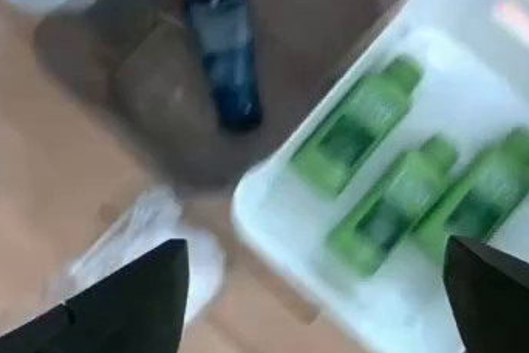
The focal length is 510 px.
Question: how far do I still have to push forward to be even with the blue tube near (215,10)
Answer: 262 mm along the approach axis.

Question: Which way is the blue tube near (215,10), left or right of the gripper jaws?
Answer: From what I can see, left.

